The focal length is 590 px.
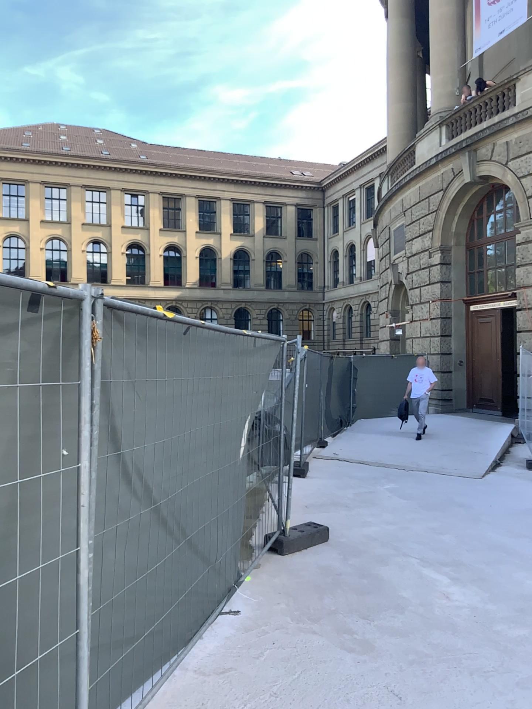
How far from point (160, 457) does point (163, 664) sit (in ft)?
3.57

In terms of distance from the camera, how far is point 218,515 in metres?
4.25

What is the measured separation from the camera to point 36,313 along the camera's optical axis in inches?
77.0

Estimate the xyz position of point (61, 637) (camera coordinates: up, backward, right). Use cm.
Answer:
(-117, -239, -82)

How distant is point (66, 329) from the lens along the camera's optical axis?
2.14 meters

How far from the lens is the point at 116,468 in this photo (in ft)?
8.62

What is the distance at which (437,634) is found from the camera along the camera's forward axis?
3775 mm

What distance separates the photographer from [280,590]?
4.38 m

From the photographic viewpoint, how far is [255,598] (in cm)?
421

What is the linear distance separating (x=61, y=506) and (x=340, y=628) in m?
2.24

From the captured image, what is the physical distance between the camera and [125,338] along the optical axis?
8.32ft

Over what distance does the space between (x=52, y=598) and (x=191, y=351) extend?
1.52 metres

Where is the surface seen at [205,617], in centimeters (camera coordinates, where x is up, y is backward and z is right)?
(-172, -376, -38)

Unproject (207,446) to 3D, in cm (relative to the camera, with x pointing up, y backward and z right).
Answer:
(-68, -403, -39)

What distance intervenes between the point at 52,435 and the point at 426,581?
350 cm

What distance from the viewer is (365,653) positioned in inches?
138
